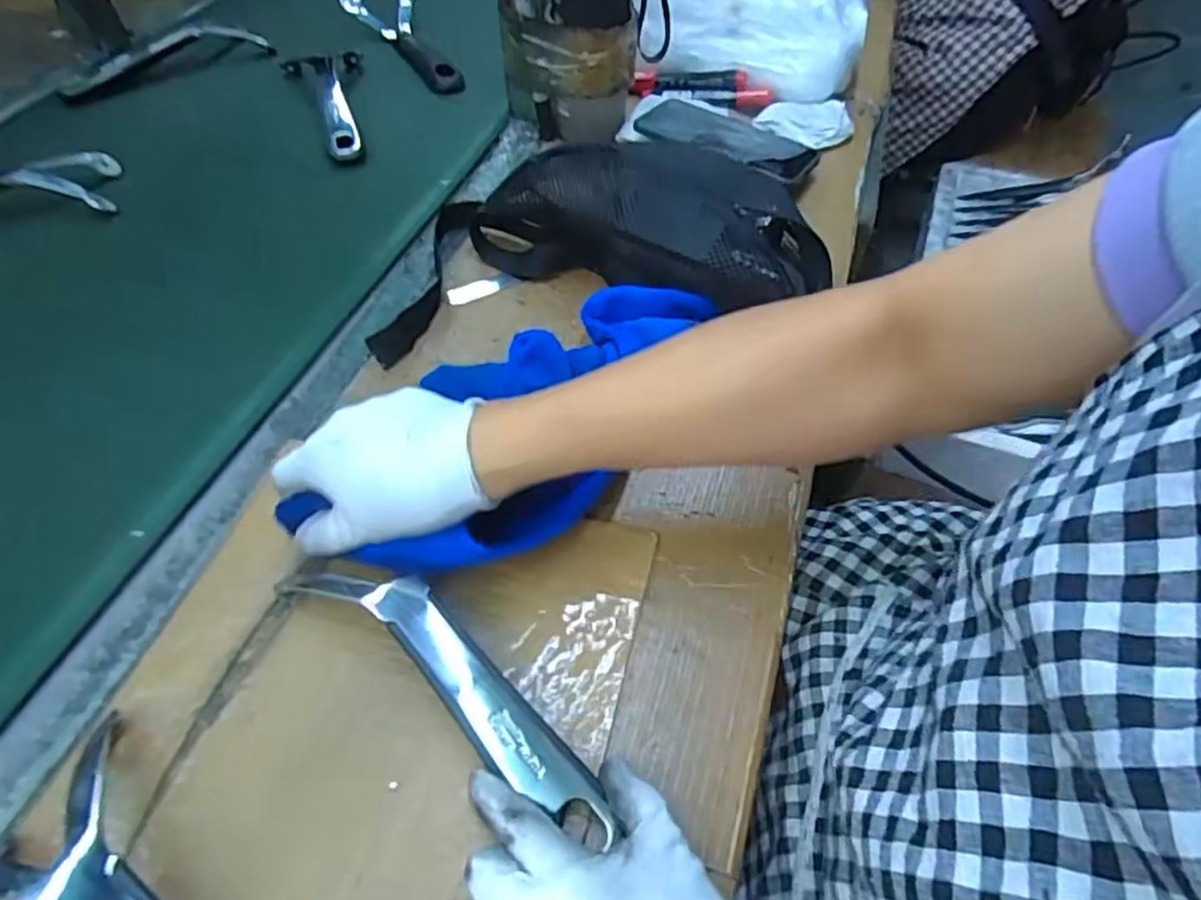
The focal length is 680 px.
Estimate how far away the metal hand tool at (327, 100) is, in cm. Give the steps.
Edge pixels: (341, 53), (341, 164)
Real span across the line of sight ≈ 11.6 cm
Span in the image = 164 - 53 = 111 px
Depth = focal length × real span / span in the image = 680 × 11.6 / 111 = 71.1 cm
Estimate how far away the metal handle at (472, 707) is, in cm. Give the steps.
Edge pixels: (301, 566), (617, 829)
Real span across the line of sight ≈ 20.2 cm
Span in the image = √((617 - 301)² + (829 - 566)²) = 411 px
Depth = focal length × real span / span in the image = 680 × 20.2 / 411 = 33.4 cm
